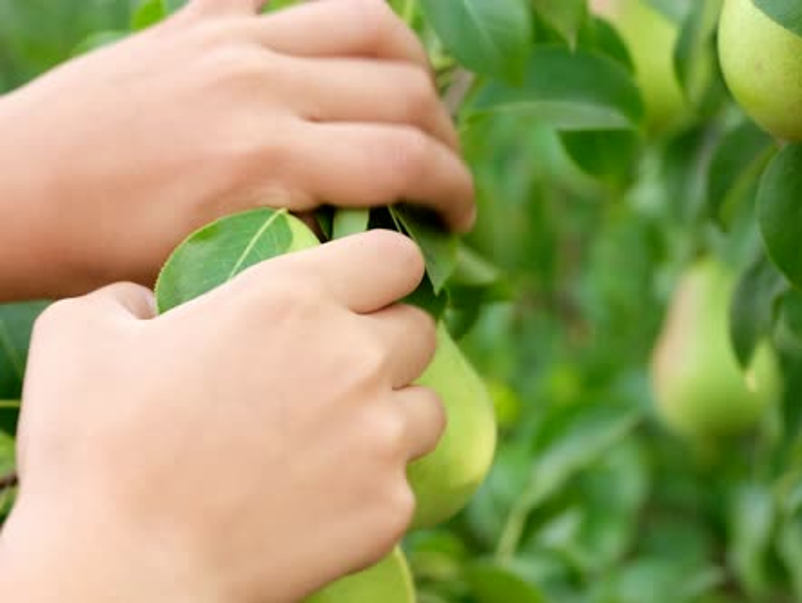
[INFO] viewer distance to the green leaf near (567, 93) (cm): 88.8
[INFO] the green pear near (458, 440) depth (from camera) (cm): 78.0
[INFO] the spot at pixel (467, 293) distance from the green leaf near (567, 93) (cm): 8.1
[INFO] estimated 3D distance, the green pear near (458, 440) to the spot at pixel (164, 79) (cm): 15.2
[INFO] depth at the spot at pixel (164, 79) (cm): 79.5
[INFO] Euclidean the spot at pixel (273, 80)–the spot at pixel (86, 264) (cm): 8.7
